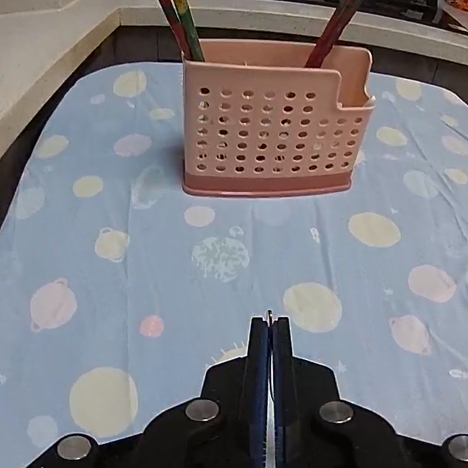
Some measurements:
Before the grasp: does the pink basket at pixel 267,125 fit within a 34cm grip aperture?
yep
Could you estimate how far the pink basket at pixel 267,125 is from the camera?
approximately 37.6cm
